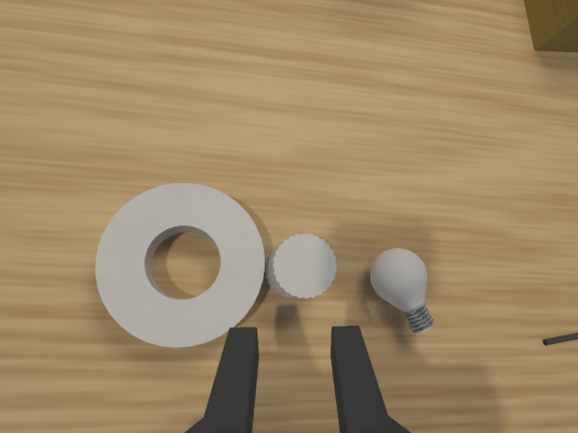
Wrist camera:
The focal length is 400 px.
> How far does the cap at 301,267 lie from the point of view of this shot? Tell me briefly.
Roughly 169mm.
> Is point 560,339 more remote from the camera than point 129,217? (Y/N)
Y
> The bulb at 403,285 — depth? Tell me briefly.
I'd say 181mm.
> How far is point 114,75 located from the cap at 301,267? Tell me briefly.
Roughly 136mm in a straight line.
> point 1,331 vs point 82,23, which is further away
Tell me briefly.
Point 82,23 is further.
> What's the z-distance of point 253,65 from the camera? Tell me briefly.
That's 217mm.
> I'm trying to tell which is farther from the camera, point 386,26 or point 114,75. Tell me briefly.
Point 386,26 is deeper.
